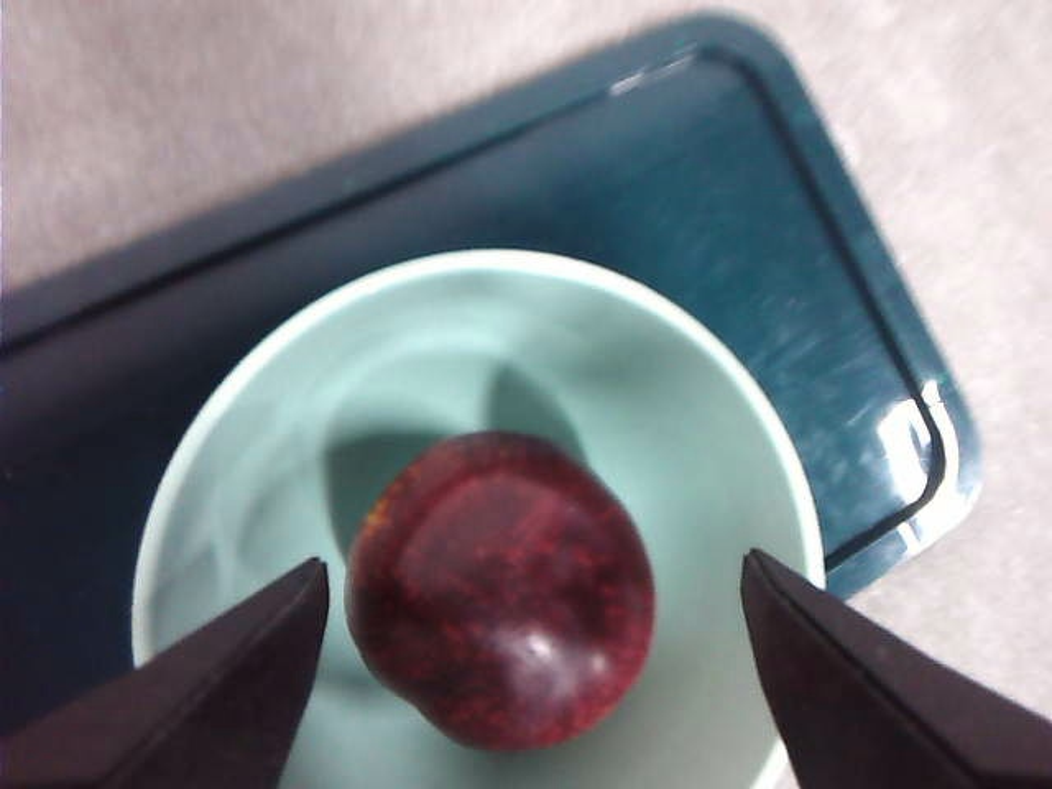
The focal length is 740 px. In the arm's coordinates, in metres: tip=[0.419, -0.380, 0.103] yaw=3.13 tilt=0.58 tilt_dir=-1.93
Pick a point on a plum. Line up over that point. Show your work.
Plum: pixel (502, 613)
Where the gripper would land: (534, 572)
Offset right in the picture ≈ -0.005 m
Offset up in the picture ≈ -0.007 m
Picture right, in the arm's axes = (cos(yaw), sin(yaw)) = (cos(3.13), sin(3.13)) = (-1.000, 0.012)
Picture up, in the arm's axes = (-sin(yaw), cos(yaw)) = (-0.012, -1.000)
Move = offset right × picture right + offset up × picture up = -0.005 × (-1.000, 0.012) + (-0.007) × (-0.012, -1.000) = (0.005, 0.007) m
Target = tip + move = (0.419, -0.380) + (0.005, 0.007) = (0.424, -0.373) m
Length of the move = √(0.005² + 0.007²) = 0.009 m
Lined up before the move (within 0.02 m)? 0.009 < 0.02, so yes
